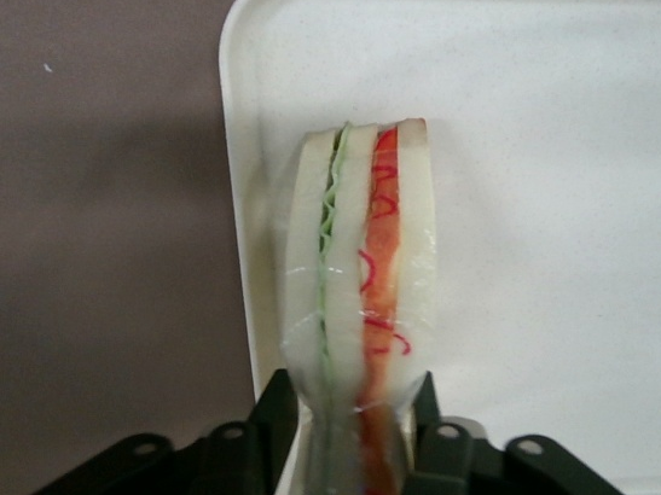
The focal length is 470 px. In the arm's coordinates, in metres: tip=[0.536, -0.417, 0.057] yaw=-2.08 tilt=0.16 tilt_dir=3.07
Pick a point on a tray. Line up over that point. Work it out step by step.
Tray: at (581, 166)
Spot straight below the gripper: (355, 392)
Offset right in the picture ≈ 0.099 m
Offset up in the picture ≈ 0.069 m
Picture right, in the arm's axes = (cos(yaw), sin(yaw)) = (cos(-2.08), sin(-2.08)) = (-0.487, -0.873)
Picture up, in the arm's axes = (-sin(yaw), cos(yaw)) = (0.873, -0.487)
Move = offset right × picture right + offset up × picture up = 0.099 × (-0.487, -0.873) + 0.069 × (0.873, -0.487) = (0.012, -0.120) m
Target = tip + move = (0.536, -0.417) + (0.012, -0.120) = (0.548, -0.537) m
Distance to move = √(0.012² + (-0.120)²) = 0.121 m
Lined up before the move (within 0.02 m)? 0.121 ≥ 0.02, so no
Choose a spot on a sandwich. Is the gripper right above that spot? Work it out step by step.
Sandwich: at (355, 261)
Spot straight below the gripper: (355, 392)
Offset right in the picture ≈ 0.001 m
Offset up in the picture ≈ 0.053 m
Picture right, in the arm's axes = (cos(yaw), sin(yaw)) = (cos(-2.08), sin(-2.08)) = (-0.487, -0.873)
Picture up, in the arm's axes = (-sin(yaw), cos(yaw)) = (0.873, -0.487)
Move = offset right × picture right + offset up × picture up = 0.001 × (-0.487, -0.873) + 0.053 × (0.873, -0.487) = (0.046, -0.027) m
Target = tip + move = (0.536, -0.417) + (0.046, -0.027) = (0.582, -0.444) m
Distance to move = √(0.046² + (-0.027)²) = 0.053 m
Lined up (within 0.02 m)? 0.053 ≥ 0.02, so no
